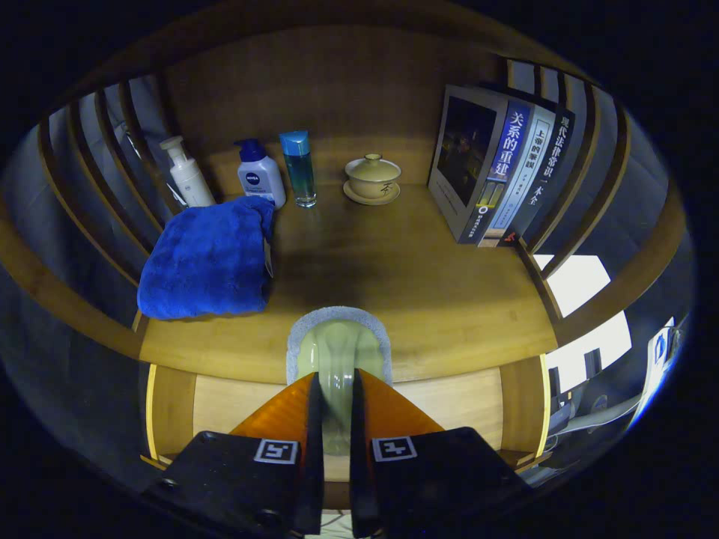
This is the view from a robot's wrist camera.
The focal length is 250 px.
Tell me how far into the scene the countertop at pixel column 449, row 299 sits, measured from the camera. Around 26.7 cm.
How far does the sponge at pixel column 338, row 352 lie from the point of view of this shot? Estimated at 12.6 cm.
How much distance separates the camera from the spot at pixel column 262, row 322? I'd say 24.2 cm.
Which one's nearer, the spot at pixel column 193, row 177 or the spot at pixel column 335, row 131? Closer: the spot at pixel column 193, row 177
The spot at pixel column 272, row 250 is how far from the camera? Around 30.9 cm.
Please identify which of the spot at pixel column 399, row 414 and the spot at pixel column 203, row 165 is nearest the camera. The spot at pixel column 399, row 414 is closer to the camera.
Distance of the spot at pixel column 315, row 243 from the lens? Looks like 31.8 cm.
